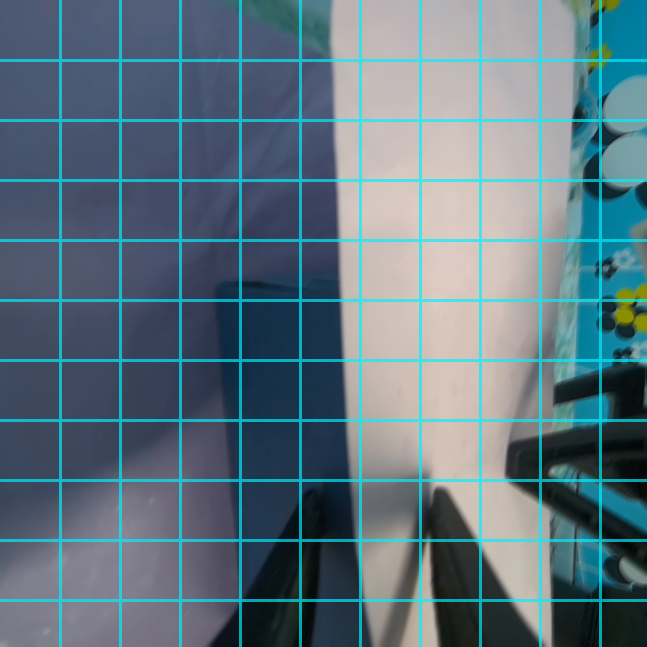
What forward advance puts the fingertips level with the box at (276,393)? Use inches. Approximately 0.7in
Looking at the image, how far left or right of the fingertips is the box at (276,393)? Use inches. 1.0in left
